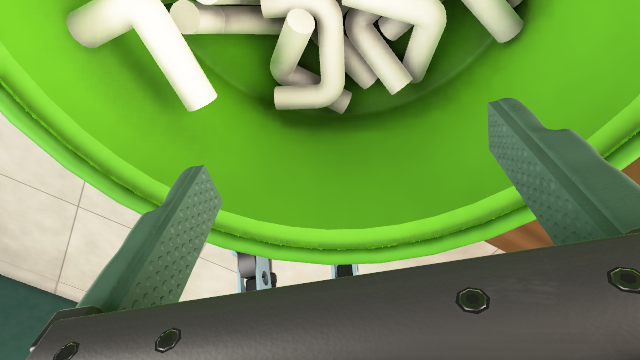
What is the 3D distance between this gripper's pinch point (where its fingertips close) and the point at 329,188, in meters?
0.166

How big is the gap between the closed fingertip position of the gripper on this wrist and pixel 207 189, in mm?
56

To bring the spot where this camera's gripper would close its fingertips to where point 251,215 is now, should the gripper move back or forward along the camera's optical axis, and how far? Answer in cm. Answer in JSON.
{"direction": "forward", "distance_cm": 12.2}

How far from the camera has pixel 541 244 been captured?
0.543m

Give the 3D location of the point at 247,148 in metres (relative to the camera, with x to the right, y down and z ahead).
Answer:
(-0.066, -0.029, 0.345)

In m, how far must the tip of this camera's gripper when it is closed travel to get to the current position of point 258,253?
0.142

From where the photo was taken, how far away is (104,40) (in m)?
0.271

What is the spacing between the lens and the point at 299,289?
67 mm

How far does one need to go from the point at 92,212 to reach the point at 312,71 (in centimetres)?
141.9

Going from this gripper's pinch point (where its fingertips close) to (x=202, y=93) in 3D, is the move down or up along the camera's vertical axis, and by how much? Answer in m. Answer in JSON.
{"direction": "up", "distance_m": 0.056}

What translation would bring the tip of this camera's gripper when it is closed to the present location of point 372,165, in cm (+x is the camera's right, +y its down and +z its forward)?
(3.8, -0.4, 18.8)

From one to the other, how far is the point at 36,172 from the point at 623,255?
1738 mm

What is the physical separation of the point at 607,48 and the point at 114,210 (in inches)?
62.97

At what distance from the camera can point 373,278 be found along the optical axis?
6.5 cm

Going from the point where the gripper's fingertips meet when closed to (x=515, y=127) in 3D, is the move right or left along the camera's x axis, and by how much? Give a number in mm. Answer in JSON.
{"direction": "right", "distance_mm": 52}

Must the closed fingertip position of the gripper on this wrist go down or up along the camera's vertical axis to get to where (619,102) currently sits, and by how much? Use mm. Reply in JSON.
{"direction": "up", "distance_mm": 35}

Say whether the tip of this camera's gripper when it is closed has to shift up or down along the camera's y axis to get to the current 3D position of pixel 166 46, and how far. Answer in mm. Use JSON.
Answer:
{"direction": "up", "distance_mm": 84}

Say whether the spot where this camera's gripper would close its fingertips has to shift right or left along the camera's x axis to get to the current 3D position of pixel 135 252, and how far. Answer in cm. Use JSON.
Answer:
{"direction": "left", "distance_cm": 6.4}

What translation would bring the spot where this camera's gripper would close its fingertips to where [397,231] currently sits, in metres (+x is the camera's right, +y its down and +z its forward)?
(0.046, 0.046, 0.116)

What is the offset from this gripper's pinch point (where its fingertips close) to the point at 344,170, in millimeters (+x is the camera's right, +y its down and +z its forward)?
(13, 1, 188)
